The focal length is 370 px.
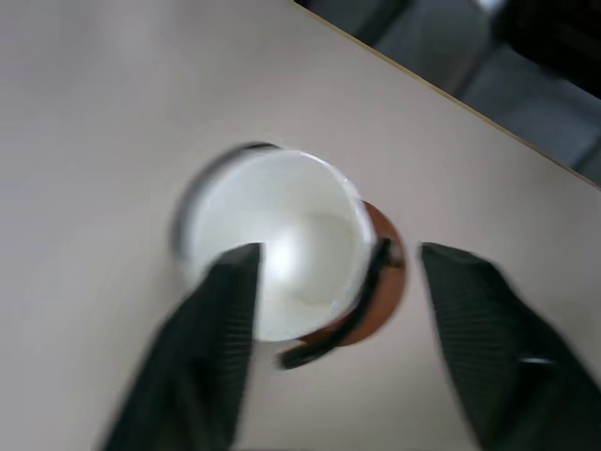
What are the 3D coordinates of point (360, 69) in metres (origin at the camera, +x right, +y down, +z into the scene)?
(0.043, -0.113, 0.265)

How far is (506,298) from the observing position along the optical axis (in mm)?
69

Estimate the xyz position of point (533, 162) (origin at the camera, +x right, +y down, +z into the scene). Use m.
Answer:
(0.143, -0.040, 0.225)

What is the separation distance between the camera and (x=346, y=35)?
0.896 feet

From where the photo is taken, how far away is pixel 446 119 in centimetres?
24.4

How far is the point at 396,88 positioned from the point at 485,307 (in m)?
0.220

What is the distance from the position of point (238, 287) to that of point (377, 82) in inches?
8.91

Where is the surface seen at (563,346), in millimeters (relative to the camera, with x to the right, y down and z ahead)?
(46, 21, 63)

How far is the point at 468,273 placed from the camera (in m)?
0.077

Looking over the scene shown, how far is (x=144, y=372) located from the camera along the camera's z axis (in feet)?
0.207

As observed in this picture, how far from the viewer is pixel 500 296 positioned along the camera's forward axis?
7.0 cm

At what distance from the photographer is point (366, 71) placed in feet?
0.866

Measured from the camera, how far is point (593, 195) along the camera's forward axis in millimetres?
213

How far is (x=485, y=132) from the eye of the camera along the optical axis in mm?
236
